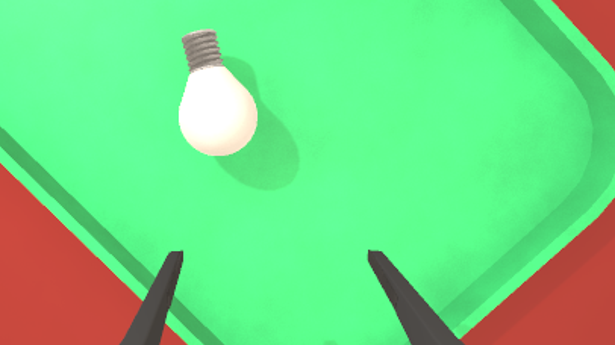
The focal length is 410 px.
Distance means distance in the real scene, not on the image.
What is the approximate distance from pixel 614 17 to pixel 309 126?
0.160 meters

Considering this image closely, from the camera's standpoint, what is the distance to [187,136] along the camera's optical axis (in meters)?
0.178

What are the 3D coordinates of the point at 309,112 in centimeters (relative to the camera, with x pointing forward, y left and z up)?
(21.1, 0.0, 3.0)

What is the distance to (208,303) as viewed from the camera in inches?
8.40

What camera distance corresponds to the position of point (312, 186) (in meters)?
0.215

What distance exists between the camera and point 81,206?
0.648 feet

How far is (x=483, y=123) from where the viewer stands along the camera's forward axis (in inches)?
8.80

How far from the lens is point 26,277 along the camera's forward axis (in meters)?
0.201

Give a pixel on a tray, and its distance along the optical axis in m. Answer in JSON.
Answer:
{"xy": [349, 146], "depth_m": 0.215}

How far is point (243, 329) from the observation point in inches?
8.55

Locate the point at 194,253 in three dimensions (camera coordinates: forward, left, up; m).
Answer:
(0.210, 0.060, -0.043)

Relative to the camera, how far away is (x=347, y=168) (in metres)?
0.216

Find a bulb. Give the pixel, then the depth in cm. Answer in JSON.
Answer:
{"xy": [214, 100], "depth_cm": 16.9}
